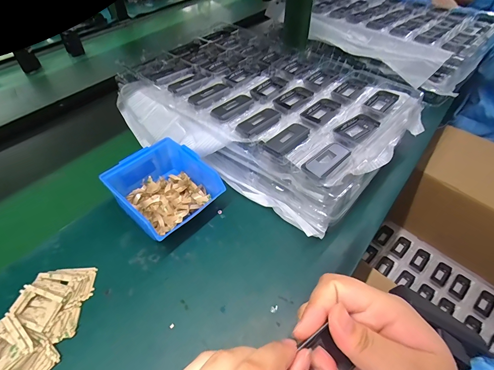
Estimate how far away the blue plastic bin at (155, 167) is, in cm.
42.5
